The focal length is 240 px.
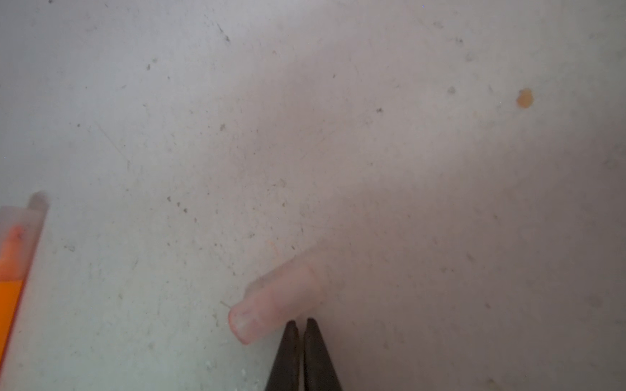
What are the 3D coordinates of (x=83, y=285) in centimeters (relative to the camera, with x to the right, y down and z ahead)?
(-12.3, 4.5, 12.1)

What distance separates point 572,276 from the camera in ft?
0.30

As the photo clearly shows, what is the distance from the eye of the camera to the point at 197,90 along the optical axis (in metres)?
0.13

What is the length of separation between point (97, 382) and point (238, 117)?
0.460 feet

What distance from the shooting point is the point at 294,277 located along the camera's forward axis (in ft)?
0.35

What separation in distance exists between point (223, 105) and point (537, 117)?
145 millimetres

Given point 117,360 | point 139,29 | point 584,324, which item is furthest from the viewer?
point 139,29

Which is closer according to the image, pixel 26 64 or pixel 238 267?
pixel 238 267

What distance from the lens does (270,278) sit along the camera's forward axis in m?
0.11

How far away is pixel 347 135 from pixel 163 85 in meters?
0.11

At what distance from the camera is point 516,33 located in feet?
0.37

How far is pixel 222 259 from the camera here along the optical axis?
4.45 inches

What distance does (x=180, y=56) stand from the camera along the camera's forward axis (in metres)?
0.14

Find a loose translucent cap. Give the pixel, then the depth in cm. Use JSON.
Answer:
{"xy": [269, 304], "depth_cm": 10.6}

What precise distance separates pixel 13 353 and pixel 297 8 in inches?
9.19

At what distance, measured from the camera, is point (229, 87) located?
130 millimetres

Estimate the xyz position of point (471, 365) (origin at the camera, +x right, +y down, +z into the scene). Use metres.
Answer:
(0.059, 0.059, 0.093)

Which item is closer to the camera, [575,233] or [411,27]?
[575,233]
